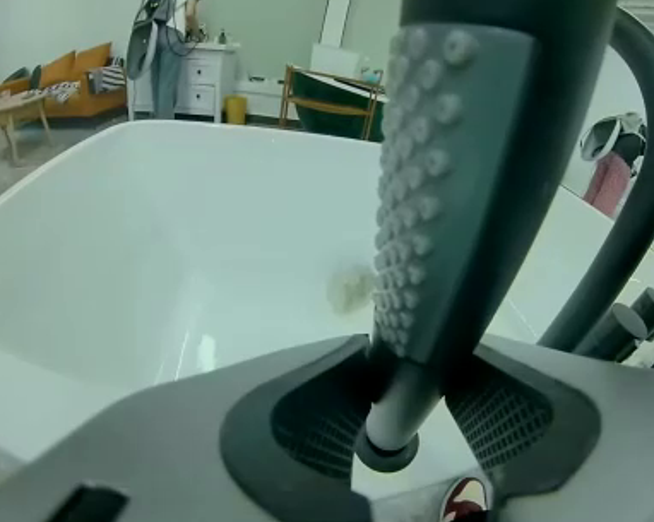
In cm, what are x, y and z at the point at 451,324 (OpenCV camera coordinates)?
(3.3, 1.8, 6.5)

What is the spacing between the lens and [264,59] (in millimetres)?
2336

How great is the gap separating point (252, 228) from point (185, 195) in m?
0.21

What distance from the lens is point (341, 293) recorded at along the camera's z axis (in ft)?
2.50

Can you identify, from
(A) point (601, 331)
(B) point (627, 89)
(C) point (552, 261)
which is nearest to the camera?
(A) point (601, 331)

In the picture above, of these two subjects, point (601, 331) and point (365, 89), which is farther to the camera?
point (365, 89)

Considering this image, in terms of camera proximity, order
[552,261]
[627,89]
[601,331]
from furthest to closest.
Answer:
[627,89], [552,261], [601,331]

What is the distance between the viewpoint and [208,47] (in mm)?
1759

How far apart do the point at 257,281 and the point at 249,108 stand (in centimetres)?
251.9

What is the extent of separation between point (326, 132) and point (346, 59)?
2.321 ft

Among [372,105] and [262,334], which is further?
[372,105]

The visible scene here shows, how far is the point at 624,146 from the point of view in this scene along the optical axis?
3.377 feet

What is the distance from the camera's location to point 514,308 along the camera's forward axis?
0.79 meters

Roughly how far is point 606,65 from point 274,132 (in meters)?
4.06

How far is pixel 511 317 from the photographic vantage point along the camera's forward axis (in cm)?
76.2

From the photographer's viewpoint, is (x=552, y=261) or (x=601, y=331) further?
(x=552, y=261)

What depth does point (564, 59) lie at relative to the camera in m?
0.03

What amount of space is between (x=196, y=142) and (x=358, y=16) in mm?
2672

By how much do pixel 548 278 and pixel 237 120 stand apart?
2.85 m

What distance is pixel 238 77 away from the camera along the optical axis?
2.44 metres

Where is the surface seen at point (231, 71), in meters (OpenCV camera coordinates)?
(-1.060, -1.813, 2.189)

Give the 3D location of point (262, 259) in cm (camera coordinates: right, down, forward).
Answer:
(-19.8, -0.3, 82.4)

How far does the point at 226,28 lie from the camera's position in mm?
2081
